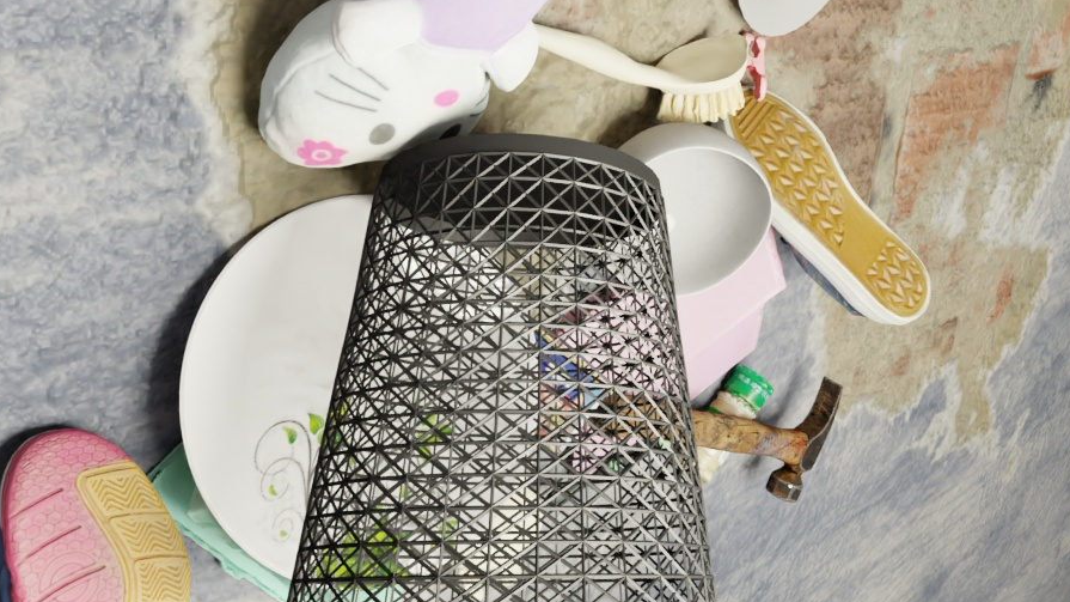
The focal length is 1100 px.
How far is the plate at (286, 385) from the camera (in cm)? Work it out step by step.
Edge pixels: (344, 195), (261, 565)
Physical size across the view ≈ 22.7 cm
Apparent size = sqrt((344 - 261)^2 + (565 - 195)^2) = 379 px
Depth = focal length * physical size / apparent size = 1100 * 22.7 / 379 = 65.9 cm
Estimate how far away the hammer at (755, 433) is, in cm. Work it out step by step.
Edge pixels: (691, 416), (836, 416)
Physical size across the view ≈ 12.1 cm
Apparent size = 836 - 691 = 145 px
Depth = focal length * physical size / apparent size = 1100 * 12.1 / 145 = 91.8 cm
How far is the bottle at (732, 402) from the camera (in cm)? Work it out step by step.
Edge pixels: (768, 380), (700, 481)
Physical size across the view ≈ 10.9 cm
Apparent size = sqrt((768 - 700)^2 + (481 - 380)^2) = 122 px
Depth = focal length * physical size / apparent size = 1100 * 10.9 / 122 = 98.3 cm
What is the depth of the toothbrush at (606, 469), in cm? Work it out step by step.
Edge pixels: (551, 451), (674, 460)
Physical size across the view ≈ 10.1 cm
Apparent size = sqrt((674 - 551)^2 + (460 - 451)^2) = 123 px
Depth = focal length * physical size / apparent size = 1100 * 10.1 / 123 = 90.3 cm
